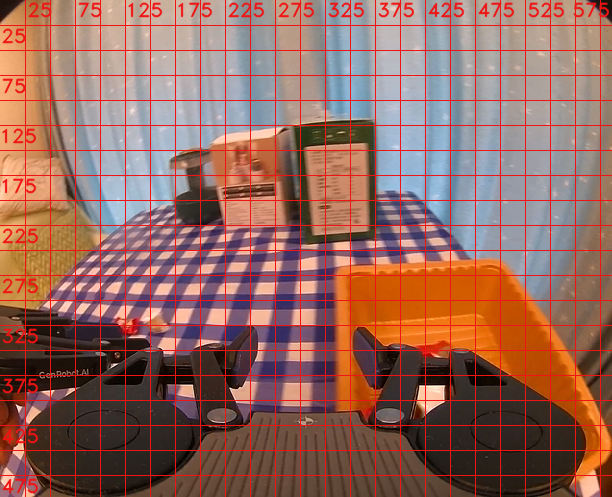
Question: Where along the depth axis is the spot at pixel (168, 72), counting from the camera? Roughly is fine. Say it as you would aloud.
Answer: twenty-eight inches

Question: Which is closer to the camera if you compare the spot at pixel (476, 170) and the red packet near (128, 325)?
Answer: the red packet near (128, 325)

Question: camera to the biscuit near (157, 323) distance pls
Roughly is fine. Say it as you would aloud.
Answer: thirteen inches

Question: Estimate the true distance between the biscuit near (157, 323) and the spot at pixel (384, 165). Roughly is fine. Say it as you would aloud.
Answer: twenty-four inches

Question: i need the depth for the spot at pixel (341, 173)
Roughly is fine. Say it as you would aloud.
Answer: seventeen inches

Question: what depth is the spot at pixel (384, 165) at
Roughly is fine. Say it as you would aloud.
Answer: twenty-seven inches

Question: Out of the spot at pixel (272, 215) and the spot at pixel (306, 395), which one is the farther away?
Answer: the spot at pixel (272, 215)

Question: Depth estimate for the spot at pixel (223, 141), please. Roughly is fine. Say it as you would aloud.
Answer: nineteen inches

